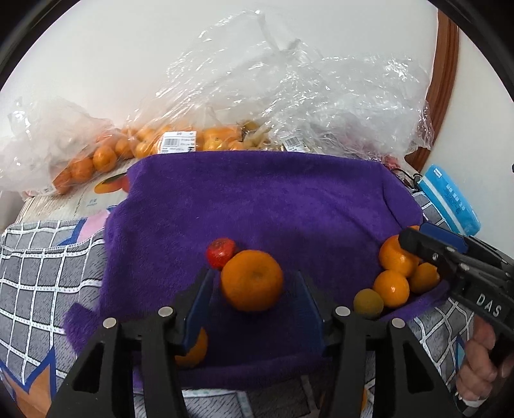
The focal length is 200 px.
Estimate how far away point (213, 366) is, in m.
0.097
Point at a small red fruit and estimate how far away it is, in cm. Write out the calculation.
Pixel: (222, 250)
Endpoints: (209, 263), (231, 239)
Size in the image = sqrt((231 - 209)^2 + (263 - 239)^2) = 33 px
True size: about 2.4 cm
Distance from the camera = focal length * true size / size in the image = 200 * 2.4 / 33 = 14.5 cm
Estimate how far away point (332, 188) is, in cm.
24.0
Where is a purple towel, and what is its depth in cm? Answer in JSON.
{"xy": [322, 213], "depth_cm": 20.6}
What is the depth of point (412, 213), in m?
0.197
